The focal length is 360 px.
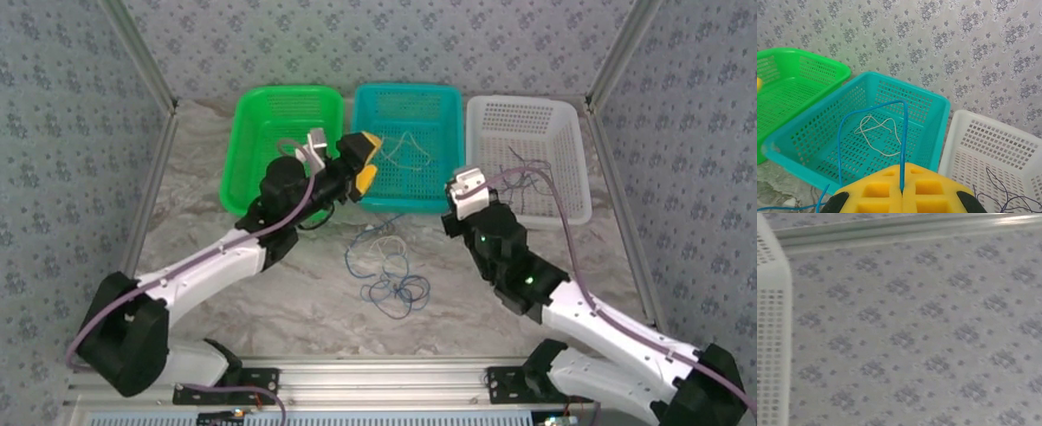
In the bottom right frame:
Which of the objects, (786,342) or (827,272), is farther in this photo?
(827,272)

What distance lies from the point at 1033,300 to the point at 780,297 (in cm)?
49.9

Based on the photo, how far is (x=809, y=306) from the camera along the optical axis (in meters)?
0.774

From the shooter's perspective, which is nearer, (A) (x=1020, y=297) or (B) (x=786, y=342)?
(B) (x=786, y=342)

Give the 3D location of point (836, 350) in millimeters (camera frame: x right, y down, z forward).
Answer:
(-131, 65, 745)

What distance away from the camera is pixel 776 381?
1.788 feet

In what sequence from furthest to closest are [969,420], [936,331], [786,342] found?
[936,331] → [969,420] → [786,342]

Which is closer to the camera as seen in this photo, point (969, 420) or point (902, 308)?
point (969, 420)

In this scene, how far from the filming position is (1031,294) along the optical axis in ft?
2.507

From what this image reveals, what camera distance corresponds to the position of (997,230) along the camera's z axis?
2.635 feet

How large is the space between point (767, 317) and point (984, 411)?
0.437 m

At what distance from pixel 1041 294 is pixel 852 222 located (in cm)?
42.1

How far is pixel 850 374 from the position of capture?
2.396 feet

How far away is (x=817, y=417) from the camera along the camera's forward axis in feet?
2.318

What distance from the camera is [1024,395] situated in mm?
708

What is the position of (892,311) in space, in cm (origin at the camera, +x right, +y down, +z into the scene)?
(-1.7, -1.6, 76.4)

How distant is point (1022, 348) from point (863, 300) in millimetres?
336

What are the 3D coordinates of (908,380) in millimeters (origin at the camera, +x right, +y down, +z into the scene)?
(18, 123, 723)

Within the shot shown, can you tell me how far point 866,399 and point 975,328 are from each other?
10.38 inches

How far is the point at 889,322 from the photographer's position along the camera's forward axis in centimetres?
75.8

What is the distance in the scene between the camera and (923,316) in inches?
29.88

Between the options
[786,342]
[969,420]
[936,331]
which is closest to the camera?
[786,342]

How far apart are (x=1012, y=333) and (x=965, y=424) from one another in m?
0.205
